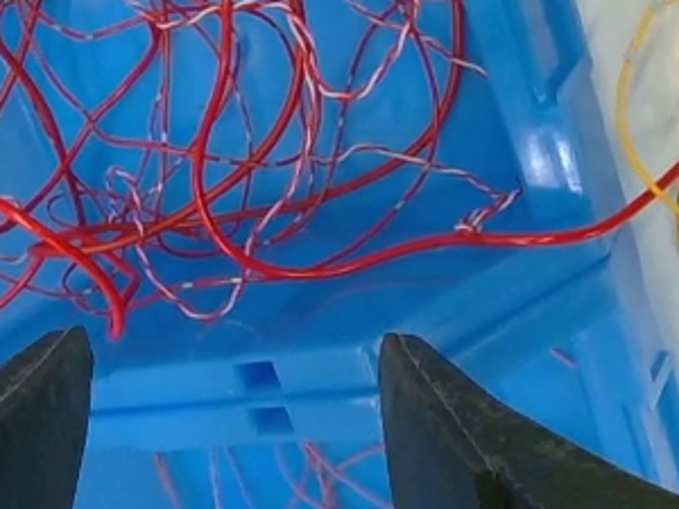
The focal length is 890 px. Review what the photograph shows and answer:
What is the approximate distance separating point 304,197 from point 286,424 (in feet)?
0.369

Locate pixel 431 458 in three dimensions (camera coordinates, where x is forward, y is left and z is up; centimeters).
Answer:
(11.0, -1.1, -2.5)

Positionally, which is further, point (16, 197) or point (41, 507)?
point (16, 197)

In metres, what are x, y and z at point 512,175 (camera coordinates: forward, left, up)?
(0.269, -0.051, 0.024)

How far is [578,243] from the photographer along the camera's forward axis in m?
0.209

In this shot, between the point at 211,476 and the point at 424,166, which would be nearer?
the point at 424,166

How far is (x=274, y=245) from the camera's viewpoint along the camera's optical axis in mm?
296

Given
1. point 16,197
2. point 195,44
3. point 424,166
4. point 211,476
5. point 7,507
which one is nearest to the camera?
point 7,507

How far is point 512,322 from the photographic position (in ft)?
0.658

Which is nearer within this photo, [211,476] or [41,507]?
[41,507]

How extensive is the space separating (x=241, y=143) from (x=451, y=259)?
119 mm

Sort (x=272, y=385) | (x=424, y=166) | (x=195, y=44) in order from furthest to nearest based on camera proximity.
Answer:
(x=195, y=44), (x=424, y=166), (x=272, y=385)

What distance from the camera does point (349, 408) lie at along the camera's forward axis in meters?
0.191

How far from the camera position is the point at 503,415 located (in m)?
0.105

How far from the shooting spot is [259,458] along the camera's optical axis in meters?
0.360

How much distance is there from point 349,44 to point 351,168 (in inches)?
1.59

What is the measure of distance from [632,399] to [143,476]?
21.8cm

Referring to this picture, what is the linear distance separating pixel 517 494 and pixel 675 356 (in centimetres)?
21.0

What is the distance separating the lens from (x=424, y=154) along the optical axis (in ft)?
0.923

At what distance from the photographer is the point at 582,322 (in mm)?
211

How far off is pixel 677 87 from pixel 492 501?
0.191m

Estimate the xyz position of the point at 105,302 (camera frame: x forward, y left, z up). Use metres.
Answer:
(0.286, 0.077, -0.016)

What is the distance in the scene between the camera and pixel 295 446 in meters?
0.348
